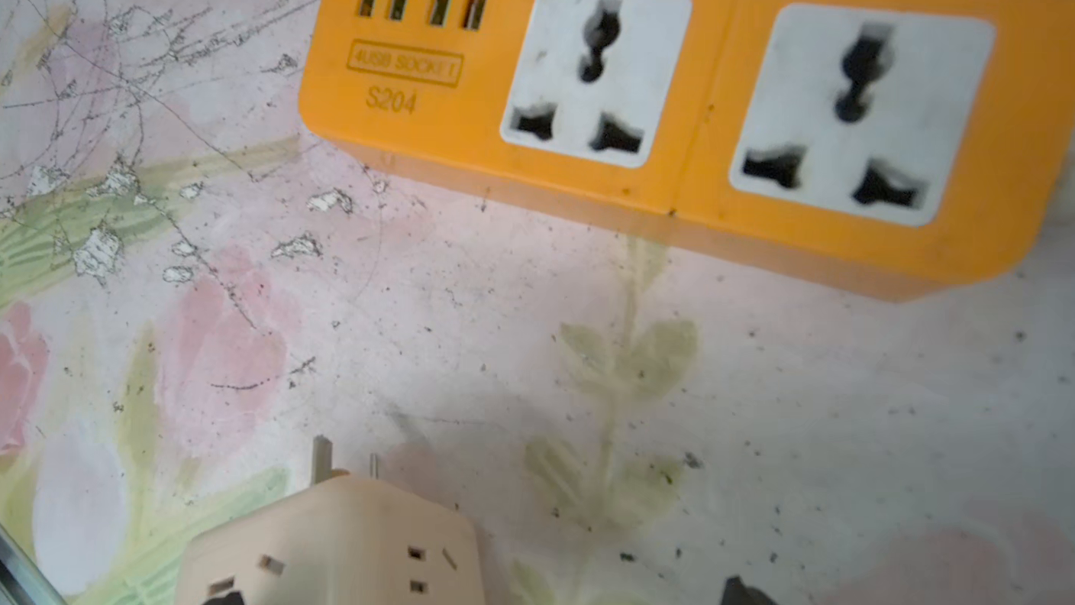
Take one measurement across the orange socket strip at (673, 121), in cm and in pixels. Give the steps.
Physical span: about 15.9 cm
Opposite edges: (298, 99), (1069, 145)
Span in the image = sqrt((1069 - 298)^2 + (145 - 99)^2) = 772 px
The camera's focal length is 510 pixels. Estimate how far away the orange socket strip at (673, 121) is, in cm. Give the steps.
Depth = focal length * physical span / span in the image = 510 * 15.9 / 772 = 10.5 cm
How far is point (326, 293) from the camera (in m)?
0.173
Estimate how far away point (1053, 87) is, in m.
0.084
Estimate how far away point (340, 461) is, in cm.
16.7
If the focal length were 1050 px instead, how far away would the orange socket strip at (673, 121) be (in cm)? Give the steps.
Depth = focal length * physical span / span in the image = 1050 * 15.9 / 772 = 21.6 cm
